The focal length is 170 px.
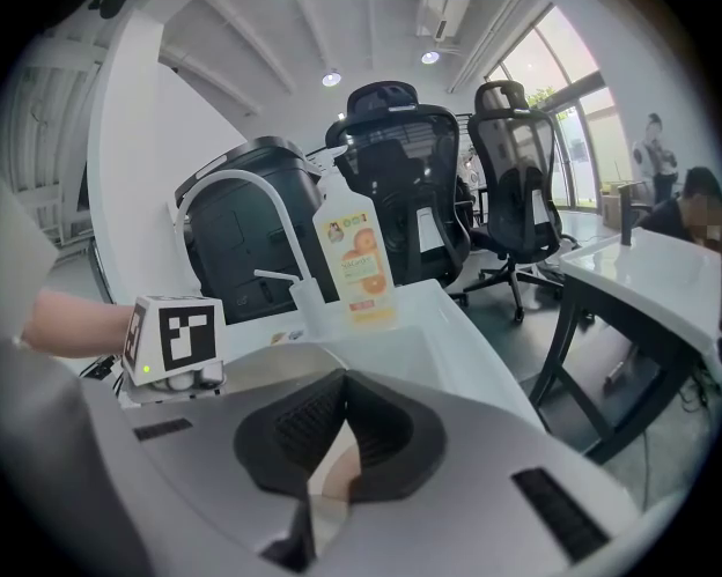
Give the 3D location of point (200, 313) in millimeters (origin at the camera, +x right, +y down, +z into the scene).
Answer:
(-134, 22, 113)

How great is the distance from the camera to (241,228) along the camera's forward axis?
1.613ft

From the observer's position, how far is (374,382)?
0.09 meters

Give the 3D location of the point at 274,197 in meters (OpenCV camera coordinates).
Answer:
(-0.144, -0.154, 0.254)

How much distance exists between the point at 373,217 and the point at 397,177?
464 mm

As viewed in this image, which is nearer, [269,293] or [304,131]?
[269,293]

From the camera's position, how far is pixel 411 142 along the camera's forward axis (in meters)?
0.51

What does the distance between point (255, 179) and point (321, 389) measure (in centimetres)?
32.0

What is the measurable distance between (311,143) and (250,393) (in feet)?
20.78

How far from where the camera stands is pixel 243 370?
304 millimetres

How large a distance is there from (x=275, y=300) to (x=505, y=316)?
120.7cm

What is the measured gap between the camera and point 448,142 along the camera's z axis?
1.707ft

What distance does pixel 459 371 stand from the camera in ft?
0.57

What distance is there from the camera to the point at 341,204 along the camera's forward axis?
24.3cm

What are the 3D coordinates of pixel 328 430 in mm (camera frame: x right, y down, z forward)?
(-18, 83, 84)

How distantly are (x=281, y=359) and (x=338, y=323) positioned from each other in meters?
0.14

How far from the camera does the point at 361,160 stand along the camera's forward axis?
52.9cm

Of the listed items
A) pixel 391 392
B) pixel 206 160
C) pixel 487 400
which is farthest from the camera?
pixel 206 160

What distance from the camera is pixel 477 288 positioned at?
3.557 ft

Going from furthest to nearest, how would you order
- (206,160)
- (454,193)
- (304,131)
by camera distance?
(304,131)
(206,160)
(454,193)

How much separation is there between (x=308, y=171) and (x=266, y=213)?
22.4cm

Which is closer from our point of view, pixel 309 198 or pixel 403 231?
pixel 309 198

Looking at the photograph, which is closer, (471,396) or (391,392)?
(391,392)
